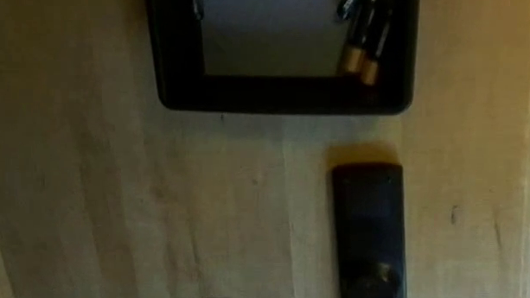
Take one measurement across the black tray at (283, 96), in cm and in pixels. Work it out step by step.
Real size ≈ 17.5 cm
Edges: (148, 19), (418, 19)
Size in the image = 418 − 148 = 270 px
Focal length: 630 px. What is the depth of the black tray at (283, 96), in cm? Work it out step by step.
Distance from the camera = focal length × real size / size in the image = 630 × 17.5 / 270 = 40.8 cm
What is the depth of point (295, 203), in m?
0.496
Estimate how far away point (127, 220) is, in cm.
54.8
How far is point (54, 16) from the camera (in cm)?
49.0
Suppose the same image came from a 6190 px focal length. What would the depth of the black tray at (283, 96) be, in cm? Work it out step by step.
Distance from the camera = focal length × real size / size in the image = 6190 × 17.5 / 270 = 401.2 cm
